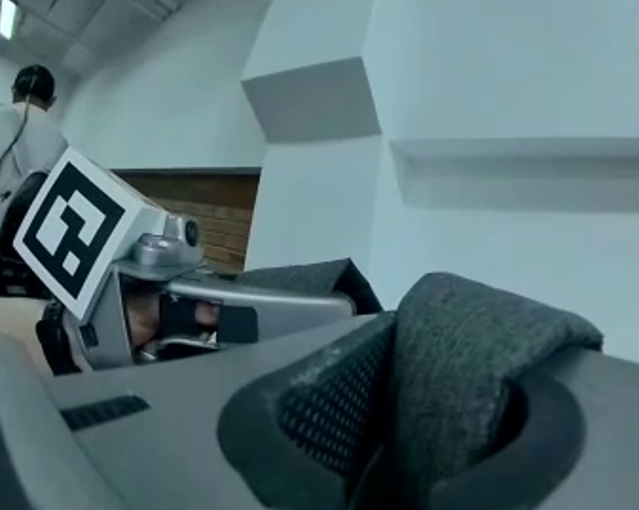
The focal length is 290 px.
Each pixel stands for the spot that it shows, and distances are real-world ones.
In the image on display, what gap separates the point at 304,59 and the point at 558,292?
0.901m

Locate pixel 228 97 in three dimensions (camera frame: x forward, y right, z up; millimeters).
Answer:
(1184, -444, 671)

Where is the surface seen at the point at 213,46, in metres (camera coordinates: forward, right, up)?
(1.351, -0.668, 1.095)

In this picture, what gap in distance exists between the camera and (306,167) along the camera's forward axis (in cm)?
81.9

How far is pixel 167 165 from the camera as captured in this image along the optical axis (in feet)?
4.667

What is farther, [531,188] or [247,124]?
[247,124]

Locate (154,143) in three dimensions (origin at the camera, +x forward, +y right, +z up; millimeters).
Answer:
(1555, -983, 576)

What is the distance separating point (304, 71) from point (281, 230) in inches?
17.69

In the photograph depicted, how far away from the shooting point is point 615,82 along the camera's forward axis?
351 mm

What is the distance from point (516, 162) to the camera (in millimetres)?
622

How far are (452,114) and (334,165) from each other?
1.132ft

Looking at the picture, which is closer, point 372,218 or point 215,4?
point 372,218

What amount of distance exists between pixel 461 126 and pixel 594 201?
417 mm

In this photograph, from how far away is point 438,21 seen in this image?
60.5 centimetres

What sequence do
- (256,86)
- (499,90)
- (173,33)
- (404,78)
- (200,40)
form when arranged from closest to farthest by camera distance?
(499,90)
(404,78)
(256,86)
(200,40)
(173,33)

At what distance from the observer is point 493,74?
0.524 meters

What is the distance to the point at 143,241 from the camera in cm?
17.0

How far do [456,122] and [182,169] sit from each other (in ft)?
4.164

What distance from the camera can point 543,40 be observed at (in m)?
0.441

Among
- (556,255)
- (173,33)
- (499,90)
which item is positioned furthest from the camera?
(173,33)

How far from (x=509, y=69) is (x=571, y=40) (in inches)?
8.01

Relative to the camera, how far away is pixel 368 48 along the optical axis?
1.836 feet

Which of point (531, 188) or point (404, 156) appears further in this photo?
point (404, 156)
